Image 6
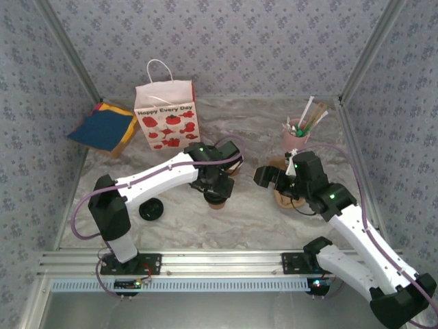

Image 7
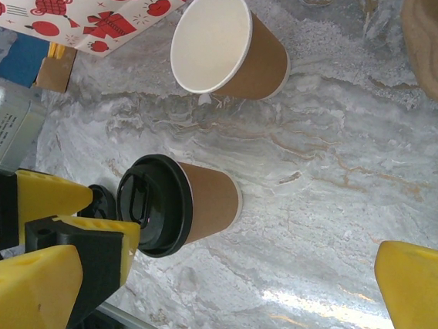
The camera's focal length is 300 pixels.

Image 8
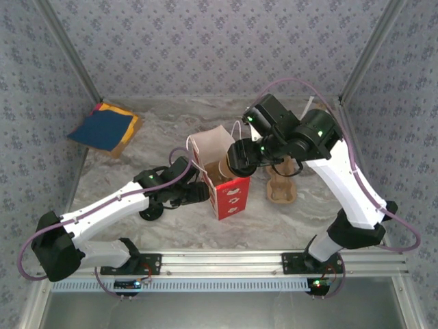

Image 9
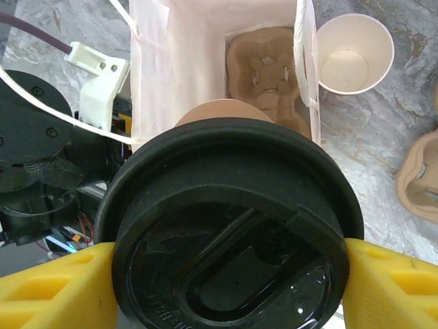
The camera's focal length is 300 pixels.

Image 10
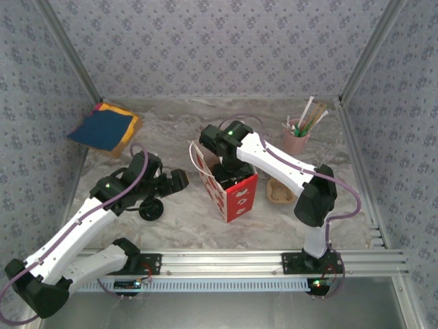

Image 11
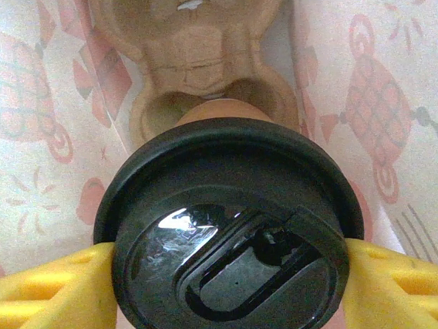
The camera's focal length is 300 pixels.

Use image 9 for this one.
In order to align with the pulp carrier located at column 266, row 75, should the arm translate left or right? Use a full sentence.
Horizontally, the pulp carrier located at column 266, row 75 is offset from the gripper to the right.
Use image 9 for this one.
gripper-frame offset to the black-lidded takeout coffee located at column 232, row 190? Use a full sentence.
For the tool tip to get to the black-lidded takeout coffee located at column 232, row 190, move it 0.1 centimetres to the right, 3.1 centimetres up and 0.9 centimetres back.
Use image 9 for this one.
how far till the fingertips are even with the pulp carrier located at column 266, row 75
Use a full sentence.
The approach-axis offset between the TCP and the pulp carrier located at column 266, row 75 is 35.3 centimetres.
